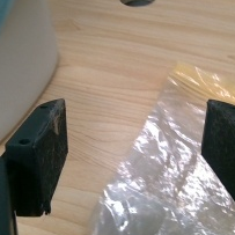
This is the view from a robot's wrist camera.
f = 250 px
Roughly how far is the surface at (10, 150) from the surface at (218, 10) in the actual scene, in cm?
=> roughly 31 cm
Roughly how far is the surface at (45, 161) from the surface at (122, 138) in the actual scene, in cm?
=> roughly 13 cm
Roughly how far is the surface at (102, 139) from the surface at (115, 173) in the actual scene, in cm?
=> roughly 3 cm
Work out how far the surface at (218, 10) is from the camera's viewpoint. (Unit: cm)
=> roughly 30 cm
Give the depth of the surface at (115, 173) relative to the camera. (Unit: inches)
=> roughly 7 in
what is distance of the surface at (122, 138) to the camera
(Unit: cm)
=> roughly 21 cm
